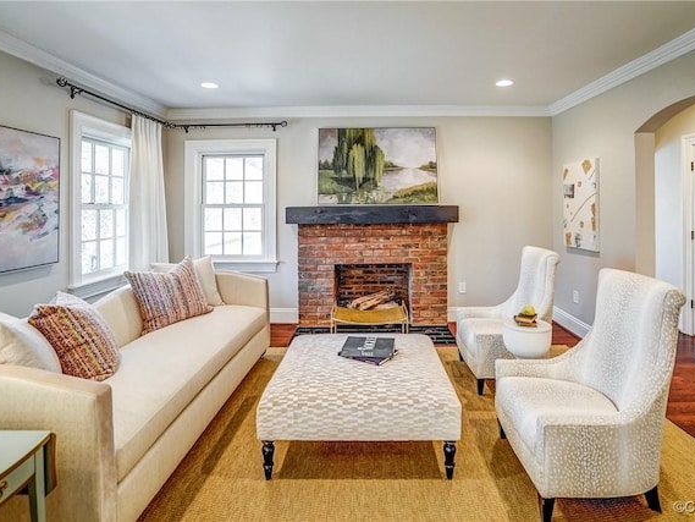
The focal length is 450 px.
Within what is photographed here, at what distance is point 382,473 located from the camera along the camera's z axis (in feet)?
7.15

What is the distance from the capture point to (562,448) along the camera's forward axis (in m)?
1.71

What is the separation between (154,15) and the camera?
2662 millimetres

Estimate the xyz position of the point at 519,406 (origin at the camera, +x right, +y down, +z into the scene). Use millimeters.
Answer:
(781, 658, 1996)

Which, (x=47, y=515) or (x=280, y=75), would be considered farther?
(x=280, y=75)

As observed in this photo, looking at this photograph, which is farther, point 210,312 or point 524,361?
point 210,312

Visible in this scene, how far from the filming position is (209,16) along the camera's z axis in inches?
105

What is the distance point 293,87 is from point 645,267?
3.45 m

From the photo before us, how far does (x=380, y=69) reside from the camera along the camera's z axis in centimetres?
361

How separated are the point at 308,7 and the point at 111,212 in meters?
2.85

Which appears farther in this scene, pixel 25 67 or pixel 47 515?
pixel 25 67

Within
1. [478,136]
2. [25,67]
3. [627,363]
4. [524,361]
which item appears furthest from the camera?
[478,136]

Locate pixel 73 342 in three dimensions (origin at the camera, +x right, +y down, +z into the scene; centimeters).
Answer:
(-125, 38, 207)

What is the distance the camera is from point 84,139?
12.7 feet

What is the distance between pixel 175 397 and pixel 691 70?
379 cm

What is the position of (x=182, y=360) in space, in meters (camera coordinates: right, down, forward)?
(-0.92, 0.55, 2.50)

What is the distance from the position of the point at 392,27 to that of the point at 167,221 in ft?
11.4

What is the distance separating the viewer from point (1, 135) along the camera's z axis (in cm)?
290

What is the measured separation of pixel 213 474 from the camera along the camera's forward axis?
2.19 m

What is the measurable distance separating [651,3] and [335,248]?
11.0 ft

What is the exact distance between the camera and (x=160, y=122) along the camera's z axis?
4765mm

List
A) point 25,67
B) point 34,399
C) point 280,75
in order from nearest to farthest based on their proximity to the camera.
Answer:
point 34,399
point 25,67
point 280,75

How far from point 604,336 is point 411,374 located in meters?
0.97
